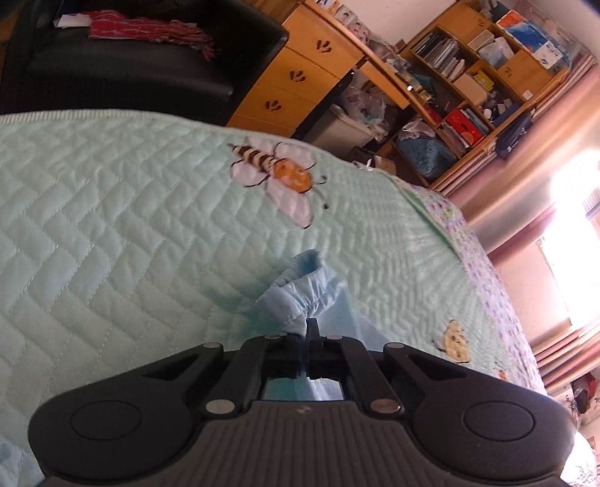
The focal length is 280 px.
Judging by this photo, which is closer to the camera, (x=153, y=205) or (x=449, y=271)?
(x=153, y=205)

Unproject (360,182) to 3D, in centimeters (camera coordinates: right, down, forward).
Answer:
(8.7, -11.6, 40.4)

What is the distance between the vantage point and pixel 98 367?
0.087 meters

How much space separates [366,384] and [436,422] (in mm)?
22

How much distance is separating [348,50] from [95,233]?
3.620 ft

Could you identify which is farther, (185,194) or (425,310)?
(425,310)

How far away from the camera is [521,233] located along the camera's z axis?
1622 millimetres

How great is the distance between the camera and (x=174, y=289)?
0.134 m

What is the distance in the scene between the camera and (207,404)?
6.0 cm

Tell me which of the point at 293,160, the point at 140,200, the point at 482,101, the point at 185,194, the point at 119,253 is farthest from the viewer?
the point at 482,101

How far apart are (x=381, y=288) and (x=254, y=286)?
0.504 ft

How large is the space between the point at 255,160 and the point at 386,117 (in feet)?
6.005

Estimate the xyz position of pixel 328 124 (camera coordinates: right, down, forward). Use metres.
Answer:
(0.147, -0.788, 1.496)

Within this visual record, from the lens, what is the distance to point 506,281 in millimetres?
1808

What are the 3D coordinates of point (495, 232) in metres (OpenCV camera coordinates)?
(1.426, -0.200, 1.716)

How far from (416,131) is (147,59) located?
173.9cm

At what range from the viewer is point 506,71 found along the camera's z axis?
3.871ft

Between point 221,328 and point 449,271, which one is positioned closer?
point 221,328

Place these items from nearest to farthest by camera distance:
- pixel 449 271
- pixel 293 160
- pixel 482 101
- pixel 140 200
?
pixel 140 200 < pixel 293 160 < pixel 449 271 < pixel 482 101

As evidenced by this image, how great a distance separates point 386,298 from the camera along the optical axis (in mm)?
275

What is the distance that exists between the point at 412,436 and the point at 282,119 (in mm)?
1177

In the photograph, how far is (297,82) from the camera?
889 mm

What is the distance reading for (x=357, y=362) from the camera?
8.2 centimetres
